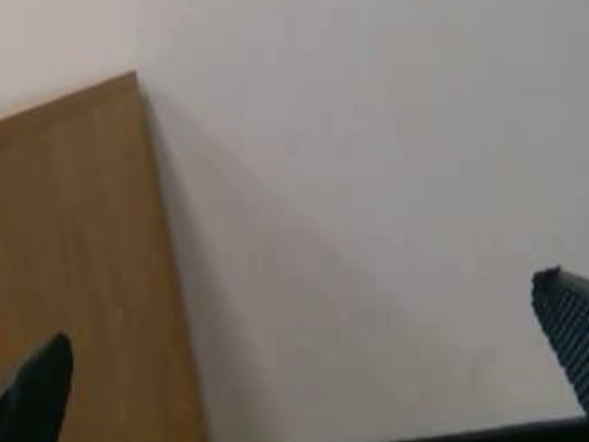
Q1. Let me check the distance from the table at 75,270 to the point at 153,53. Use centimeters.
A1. 24.6

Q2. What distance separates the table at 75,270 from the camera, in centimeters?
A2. 46.0

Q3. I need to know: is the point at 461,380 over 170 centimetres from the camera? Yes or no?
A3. No.

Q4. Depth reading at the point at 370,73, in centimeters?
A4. 61.5

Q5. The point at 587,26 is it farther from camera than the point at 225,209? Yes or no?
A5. No.

